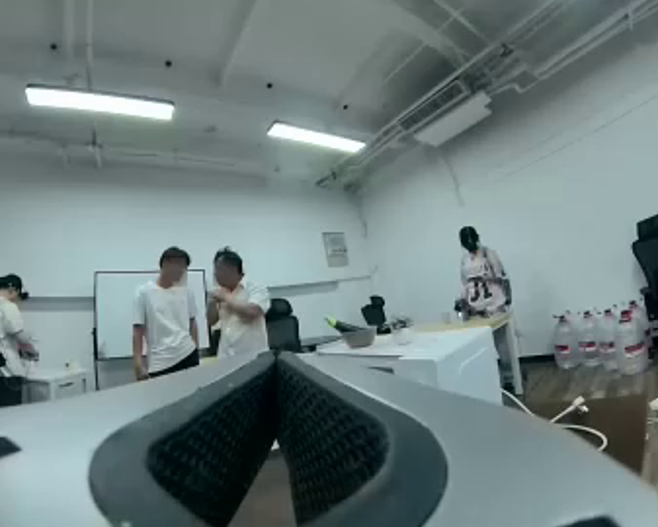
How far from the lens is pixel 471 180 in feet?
12.000

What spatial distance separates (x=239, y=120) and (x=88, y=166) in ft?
6.663

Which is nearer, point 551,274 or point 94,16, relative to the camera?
point 94,16

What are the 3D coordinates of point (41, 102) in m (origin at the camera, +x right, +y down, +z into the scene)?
(-2.278, -1.213, 1.456)

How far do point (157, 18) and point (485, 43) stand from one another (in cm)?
358.8

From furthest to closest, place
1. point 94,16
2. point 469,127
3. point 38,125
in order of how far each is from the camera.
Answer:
1. point 469,127
2. point 38,125
3. point 94,16

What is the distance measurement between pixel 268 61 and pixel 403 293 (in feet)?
12.295

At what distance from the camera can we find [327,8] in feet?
6.766

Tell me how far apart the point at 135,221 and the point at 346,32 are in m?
3.235

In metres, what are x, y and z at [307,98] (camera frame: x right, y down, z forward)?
(-0.222, -2.013, 3.251)

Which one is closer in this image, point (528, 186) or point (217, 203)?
point (528, 186)

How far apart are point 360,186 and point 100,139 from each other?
163.68 inches

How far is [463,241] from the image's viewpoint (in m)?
3.011

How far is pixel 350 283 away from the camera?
4.892 meters

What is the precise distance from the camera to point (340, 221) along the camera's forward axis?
5007mm

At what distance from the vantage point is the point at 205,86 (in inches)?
97.39

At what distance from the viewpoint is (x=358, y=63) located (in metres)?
2.838

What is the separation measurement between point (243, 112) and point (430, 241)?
3.067 metres

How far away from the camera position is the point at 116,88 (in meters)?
1.949

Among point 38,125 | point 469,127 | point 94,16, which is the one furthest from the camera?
point 469,127

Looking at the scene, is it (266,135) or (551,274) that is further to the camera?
(266,135)

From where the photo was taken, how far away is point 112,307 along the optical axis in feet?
8.411

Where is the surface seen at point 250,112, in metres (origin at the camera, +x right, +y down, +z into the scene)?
(-0.825, -1.637, 2.842)
